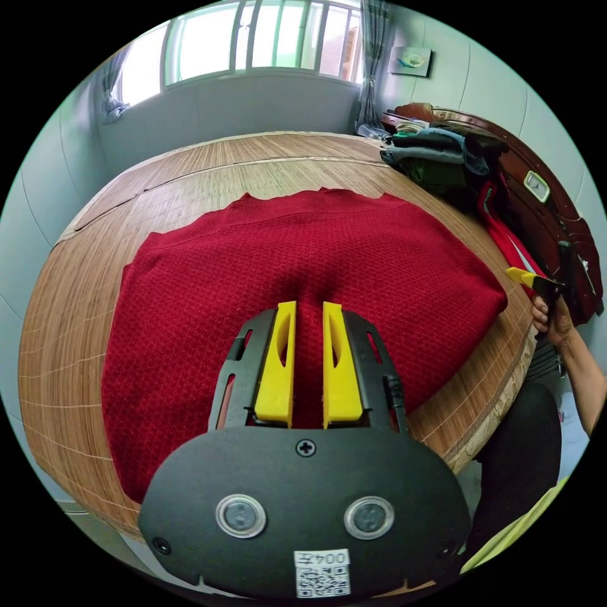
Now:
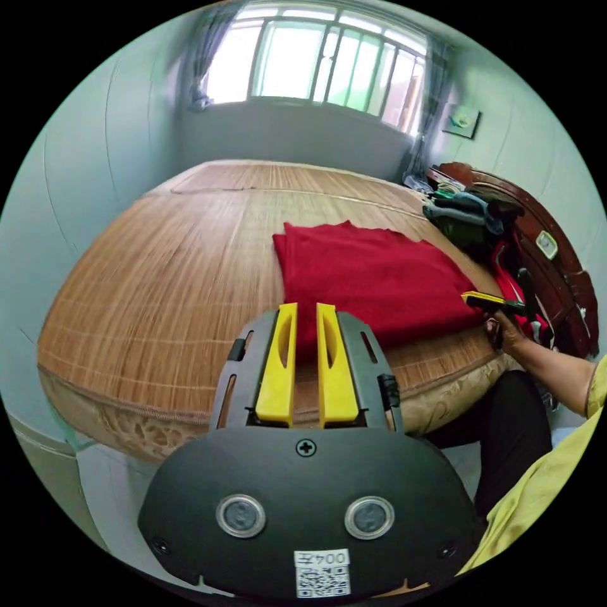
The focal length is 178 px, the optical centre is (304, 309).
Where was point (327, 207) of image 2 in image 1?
[229, 181]
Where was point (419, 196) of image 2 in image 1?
[376, 143]
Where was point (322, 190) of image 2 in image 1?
[234, 160]
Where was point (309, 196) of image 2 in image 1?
[210, 175]
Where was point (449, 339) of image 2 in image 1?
[441, 393]
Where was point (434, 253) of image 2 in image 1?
[403, 212]
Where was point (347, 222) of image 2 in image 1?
[244, 197]
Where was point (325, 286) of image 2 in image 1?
[153, 379]
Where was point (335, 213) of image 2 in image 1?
[238, 187]
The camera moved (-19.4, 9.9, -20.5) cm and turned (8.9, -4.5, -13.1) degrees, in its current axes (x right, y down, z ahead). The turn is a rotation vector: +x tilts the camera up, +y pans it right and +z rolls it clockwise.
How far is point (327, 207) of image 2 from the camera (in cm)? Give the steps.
In image 1: (229, 181)
Lens distortion: too large to triangulate
Depth by eye ≈ 67.8 cm
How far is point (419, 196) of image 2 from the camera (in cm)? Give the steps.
In image 1: (376, 143)
Lens distortion: too large to triangulate
Depth by eye ≈ 140.2 cm
